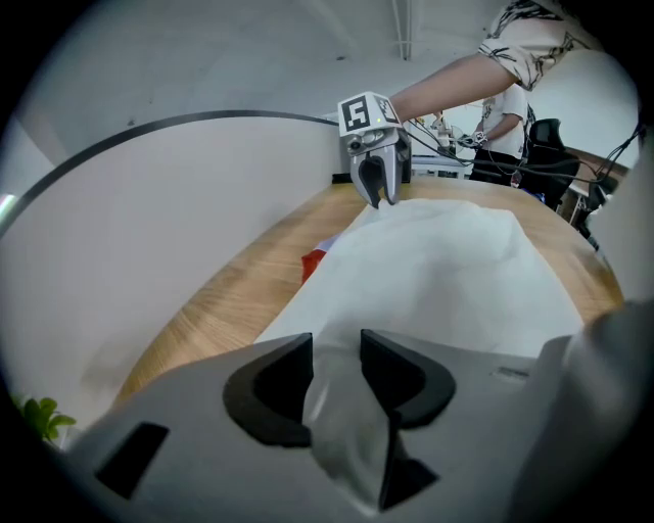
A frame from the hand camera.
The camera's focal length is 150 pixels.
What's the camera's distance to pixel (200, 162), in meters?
around 0.168 m
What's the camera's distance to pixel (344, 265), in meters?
around 0.152 m
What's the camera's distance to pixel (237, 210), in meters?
around 0.248 m
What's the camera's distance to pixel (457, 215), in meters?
around 0.201 m
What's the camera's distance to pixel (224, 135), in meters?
around 0.187 m
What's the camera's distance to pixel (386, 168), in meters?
around 0.231 m
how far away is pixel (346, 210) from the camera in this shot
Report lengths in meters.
around 0.332 m
